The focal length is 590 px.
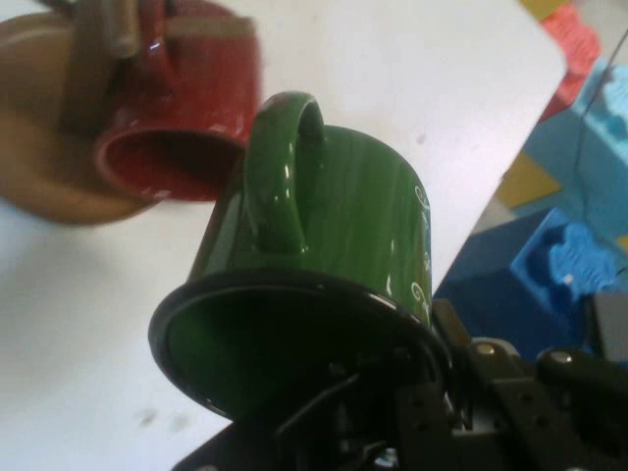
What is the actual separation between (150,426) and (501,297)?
25.20 inches

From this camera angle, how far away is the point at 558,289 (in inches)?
32.94

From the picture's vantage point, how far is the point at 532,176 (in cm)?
114.6

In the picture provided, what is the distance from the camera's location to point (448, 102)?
0.535m

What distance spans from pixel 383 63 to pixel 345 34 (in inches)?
1.58

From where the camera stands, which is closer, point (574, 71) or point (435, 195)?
point (435, 195)

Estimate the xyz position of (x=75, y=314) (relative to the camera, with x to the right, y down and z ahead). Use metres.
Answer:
(-0.146, 0.048, 0.363)

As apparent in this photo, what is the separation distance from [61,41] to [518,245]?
0.688 m

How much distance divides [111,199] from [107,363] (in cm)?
10.2

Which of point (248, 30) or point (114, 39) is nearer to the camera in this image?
point (114, 39)

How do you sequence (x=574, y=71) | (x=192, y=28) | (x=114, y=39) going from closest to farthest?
(x=114, y=39), (x=192, y=28), (x=574, y=71)

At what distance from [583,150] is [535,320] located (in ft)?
1.115

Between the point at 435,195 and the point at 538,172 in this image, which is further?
the point at 538,172

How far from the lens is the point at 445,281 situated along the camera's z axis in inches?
37.92

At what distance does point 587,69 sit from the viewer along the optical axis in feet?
3.141

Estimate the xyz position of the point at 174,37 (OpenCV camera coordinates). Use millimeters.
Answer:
(-70, -99, 299)

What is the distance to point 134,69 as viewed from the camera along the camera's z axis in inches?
11.32

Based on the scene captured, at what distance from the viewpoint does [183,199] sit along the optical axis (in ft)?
1.196

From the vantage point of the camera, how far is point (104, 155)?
0.315 m

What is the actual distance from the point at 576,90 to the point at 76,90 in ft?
2.807

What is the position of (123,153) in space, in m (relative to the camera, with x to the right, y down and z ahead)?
(-0.110, -0.047, 0.343)

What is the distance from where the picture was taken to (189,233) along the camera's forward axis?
40.6 centimetres

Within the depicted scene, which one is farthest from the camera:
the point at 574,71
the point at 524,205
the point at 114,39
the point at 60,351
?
the point at 524,205
